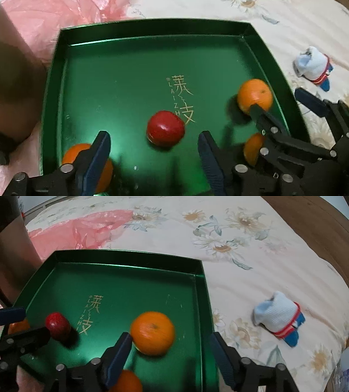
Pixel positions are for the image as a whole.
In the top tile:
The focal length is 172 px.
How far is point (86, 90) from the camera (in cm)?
19.0
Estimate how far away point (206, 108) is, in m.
0.191
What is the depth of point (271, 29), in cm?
28.1
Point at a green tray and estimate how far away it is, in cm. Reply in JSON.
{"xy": [152, 32], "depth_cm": 23.5}
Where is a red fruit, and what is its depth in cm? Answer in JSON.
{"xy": [165, 128], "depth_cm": 14.4}
